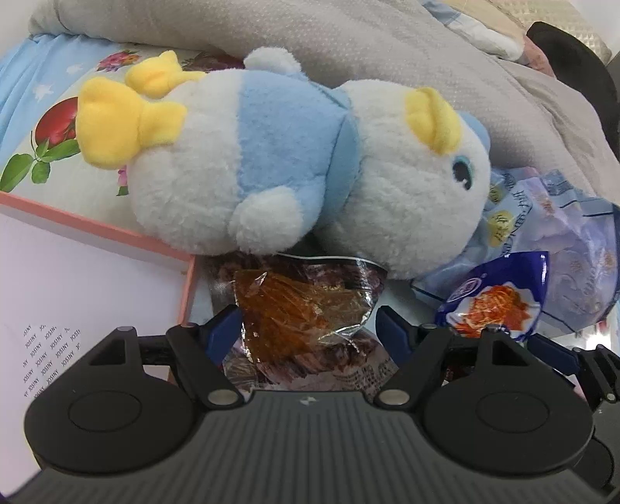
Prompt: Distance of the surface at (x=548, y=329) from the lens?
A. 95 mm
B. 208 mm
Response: B. 208 mm

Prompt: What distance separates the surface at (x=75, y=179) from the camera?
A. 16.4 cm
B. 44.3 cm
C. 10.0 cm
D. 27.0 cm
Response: A. 16.4 cm

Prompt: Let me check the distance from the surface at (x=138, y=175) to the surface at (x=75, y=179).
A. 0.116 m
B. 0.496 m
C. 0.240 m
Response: A. 0.116 m

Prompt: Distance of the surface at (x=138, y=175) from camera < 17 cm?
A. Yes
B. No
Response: A. Yes

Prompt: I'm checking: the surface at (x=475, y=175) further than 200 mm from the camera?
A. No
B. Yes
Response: A. No

